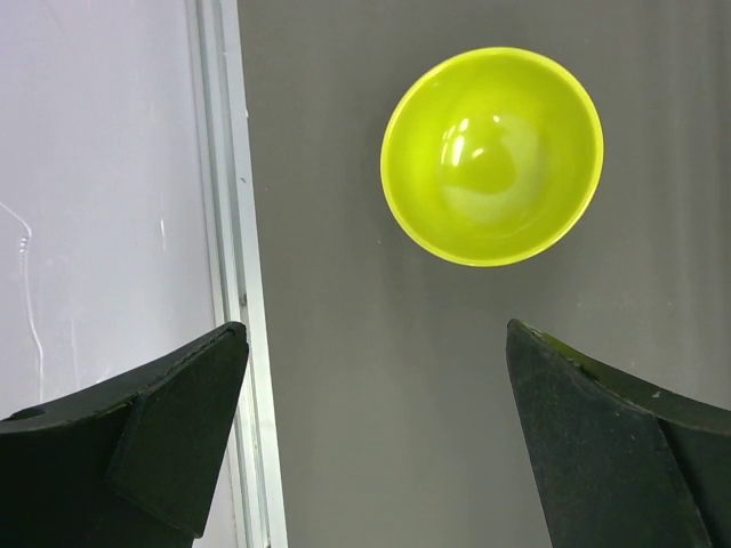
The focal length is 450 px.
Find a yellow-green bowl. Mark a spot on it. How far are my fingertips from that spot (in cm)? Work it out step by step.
Where the fingertips would meet: at (374, 332), depth: about 14.9 cm
Yellow-green bowl: at (493, 148), depth: about 25.9 cm
Forward = object depth - fingertip depth = 25.9 - 14.9 = 11.0 cm
Right of the fingertips: about 7.0 cm
Down from the fingertips: about -9.2 cm
Distance = sqrt(forward^2 + right^2 + down^2) = sqrt(11.0^2 + 7.0^2 + (-9.2)^2) = 16.0 cm
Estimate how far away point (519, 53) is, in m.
0.22
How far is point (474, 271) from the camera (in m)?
0.29
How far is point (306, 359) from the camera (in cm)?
33.3
